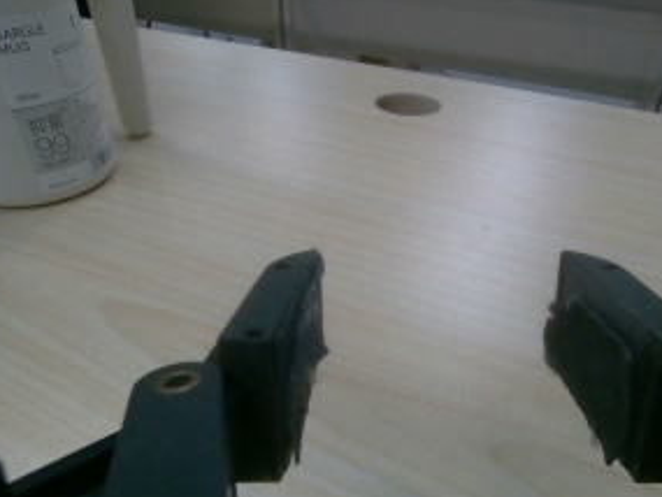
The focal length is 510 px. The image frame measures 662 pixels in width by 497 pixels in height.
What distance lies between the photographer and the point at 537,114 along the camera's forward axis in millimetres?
365

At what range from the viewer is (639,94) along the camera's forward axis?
1.391 metres

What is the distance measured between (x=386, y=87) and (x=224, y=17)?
154.2cm

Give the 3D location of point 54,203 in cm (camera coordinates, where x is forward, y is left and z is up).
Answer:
(26.0, 13.1, 2.2)

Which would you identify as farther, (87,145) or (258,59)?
(258,59)

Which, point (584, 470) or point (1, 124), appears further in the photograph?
point (1, 124)

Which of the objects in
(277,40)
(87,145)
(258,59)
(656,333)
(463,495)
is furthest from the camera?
(277,40)

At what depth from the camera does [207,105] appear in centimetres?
37.1

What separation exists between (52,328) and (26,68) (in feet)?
0.357

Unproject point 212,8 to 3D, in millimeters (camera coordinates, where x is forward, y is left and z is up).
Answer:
(1755, 390, 807)

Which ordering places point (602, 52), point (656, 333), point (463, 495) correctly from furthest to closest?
point (602, 52), point (463, 495), point (656, 333)

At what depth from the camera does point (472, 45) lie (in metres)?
1.571

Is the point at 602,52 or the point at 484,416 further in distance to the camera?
the point at 602,52

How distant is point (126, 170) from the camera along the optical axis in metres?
0.287

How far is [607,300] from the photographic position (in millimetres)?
78

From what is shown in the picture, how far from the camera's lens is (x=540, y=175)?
28.3cm

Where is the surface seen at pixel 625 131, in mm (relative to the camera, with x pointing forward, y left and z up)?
(341, -213, 85)

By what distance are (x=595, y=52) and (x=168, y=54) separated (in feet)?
4.456

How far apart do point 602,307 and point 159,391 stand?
0.068 m

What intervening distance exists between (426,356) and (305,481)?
58 mm

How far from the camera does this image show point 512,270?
0.685 ft

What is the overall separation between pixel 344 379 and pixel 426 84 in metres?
0.324

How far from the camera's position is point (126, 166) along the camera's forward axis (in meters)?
0.292
